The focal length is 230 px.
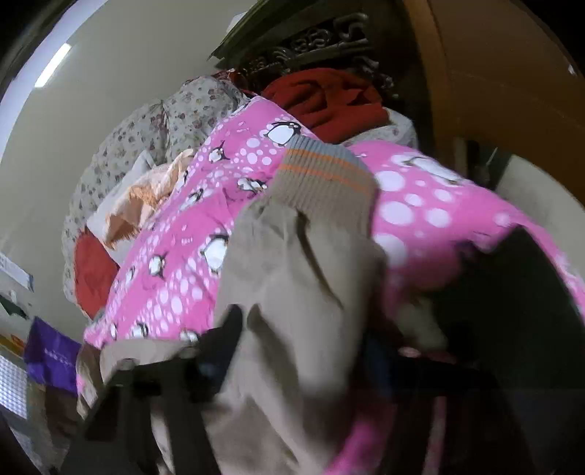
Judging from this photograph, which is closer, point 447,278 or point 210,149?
point 447,278

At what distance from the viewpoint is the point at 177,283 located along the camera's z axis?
0.255m

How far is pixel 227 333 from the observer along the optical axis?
0.272 ft

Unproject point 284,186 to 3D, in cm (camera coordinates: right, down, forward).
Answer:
(-0.8, -4.2, 14.4)

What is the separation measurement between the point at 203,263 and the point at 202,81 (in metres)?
0.800

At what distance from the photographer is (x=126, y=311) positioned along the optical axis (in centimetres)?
29.5

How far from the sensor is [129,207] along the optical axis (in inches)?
20.36

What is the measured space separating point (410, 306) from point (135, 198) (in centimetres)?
70.7

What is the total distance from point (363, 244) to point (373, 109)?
1.105 ft

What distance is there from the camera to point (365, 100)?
1.214 feet

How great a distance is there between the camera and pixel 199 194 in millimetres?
320

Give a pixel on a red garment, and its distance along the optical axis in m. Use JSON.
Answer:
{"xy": [329, 102], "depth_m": 0.354}

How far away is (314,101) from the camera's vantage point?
0.352 m

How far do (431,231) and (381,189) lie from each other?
1.93 inches

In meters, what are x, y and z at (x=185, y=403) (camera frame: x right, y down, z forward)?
(-0.031, 0.043, 0.046)

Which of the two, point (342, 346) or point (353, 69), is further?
point (353, 69)

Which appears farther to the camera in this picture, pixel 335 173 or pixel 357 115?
pixel 357 115

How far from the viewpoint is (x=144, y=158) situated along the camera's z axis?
0.610m
